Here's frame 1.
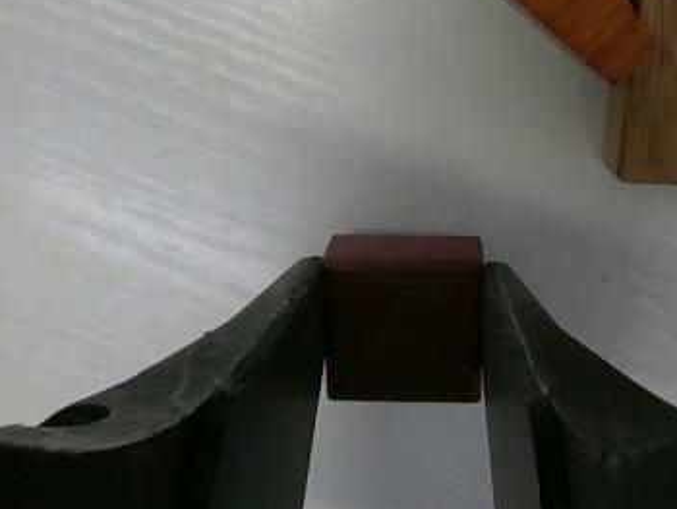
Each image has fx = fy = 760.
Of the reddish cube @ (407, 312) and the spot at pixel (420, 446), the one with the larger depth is the spot at pixel (420, 446).
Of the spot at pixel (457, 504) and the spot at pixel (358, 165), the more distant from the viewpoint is the spot at pixel (457, 504).
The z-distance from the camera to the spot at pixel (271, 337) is 11 cm.
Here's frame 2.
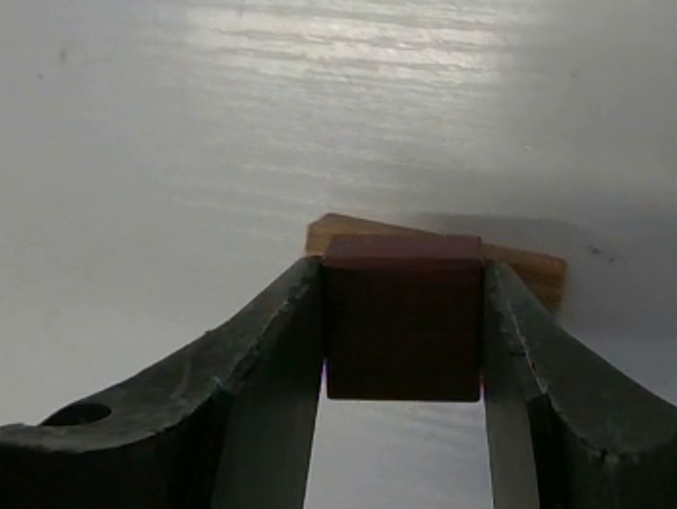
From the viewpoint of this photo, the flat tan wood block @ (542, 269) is 17 cm away.
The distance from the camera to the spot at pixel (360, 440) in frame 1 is 18 cm.
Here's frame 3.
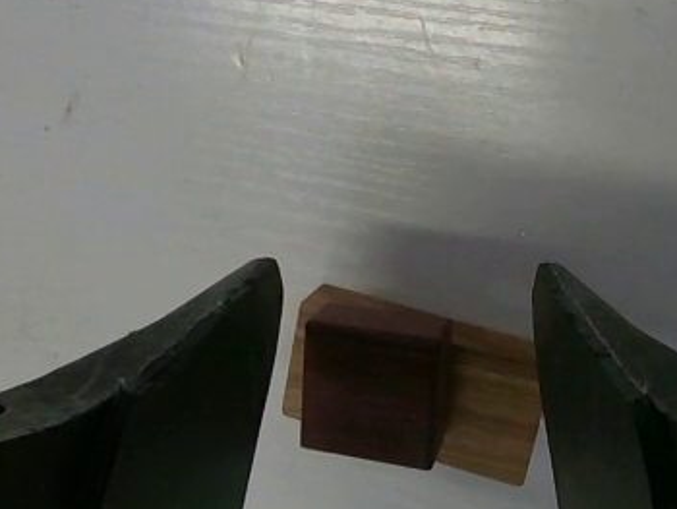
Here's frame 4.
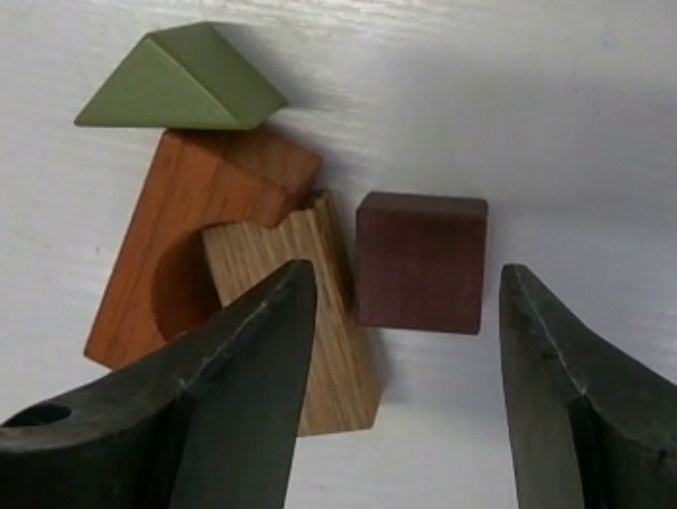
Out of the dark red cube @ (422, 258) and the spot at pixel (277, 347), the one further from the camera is the dark red cube @ (422, 258).
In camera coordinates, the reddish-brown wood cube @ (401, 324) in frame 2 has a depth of 15 cm.
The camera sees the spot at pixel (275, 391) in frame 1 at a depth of 10 cm.
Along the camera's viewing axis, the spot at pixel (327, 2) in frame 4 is 17 cm out.
